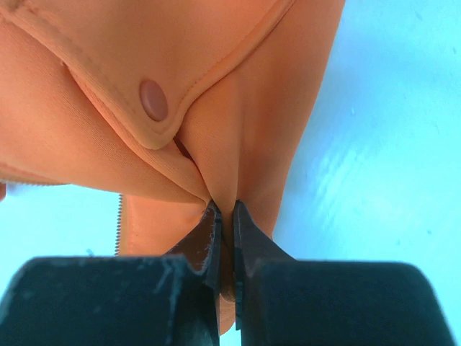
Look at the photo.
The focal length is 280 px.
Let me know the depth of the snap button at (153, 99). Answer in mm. 124 mm.
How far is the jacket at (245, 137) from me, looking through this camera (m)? 0.141 m.
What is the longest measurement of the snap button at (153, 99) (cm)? 1.9 cm.
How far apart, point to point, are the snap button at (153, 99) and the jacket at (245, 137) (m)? 0.047 m.
